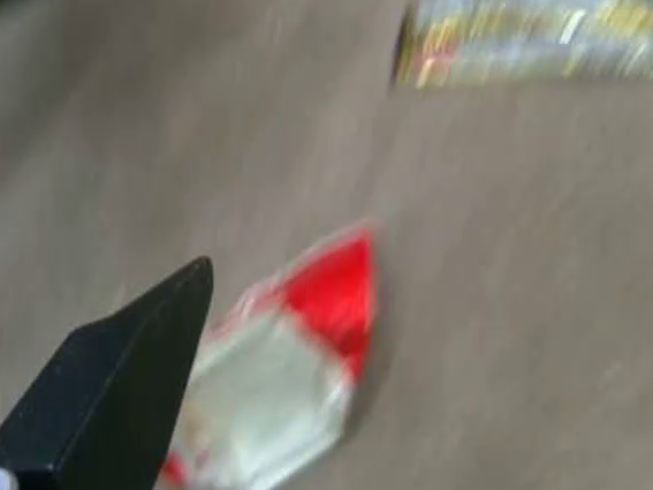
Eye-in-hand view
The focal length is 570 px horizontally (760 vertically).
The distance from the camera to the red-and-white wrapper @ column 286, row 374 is 32.6 centimeters.
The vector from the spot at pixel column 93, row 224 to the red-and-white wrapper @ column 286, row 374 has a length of 22.1 centimeters.
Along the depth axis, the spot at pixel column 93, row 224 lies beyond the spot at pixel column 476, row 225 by 11.7 centimeters.
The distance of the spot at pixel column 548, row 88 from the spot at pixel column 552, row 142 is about 3.5 centimeters.
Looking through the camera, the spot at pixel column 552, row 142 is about 35.3 centimeters away.
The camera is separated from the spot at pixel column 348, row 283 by 32.9 centimeters.
